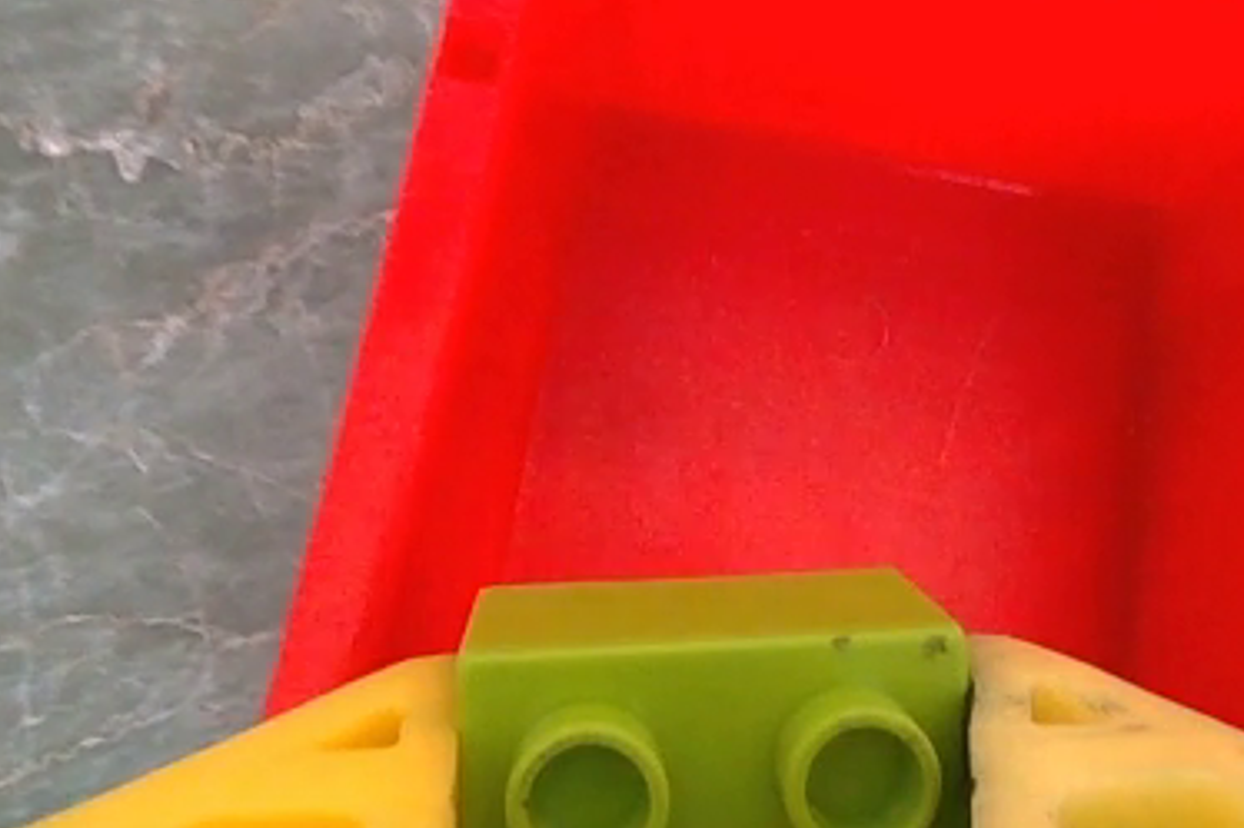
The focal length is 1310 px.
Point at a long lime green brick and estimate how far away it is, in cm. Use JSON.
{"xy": [713, 769], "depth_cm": 7.6}
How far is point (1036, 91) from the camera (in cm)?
18.5
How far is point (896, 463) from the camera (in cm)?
21.2
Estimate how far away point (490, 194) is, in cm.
14.4
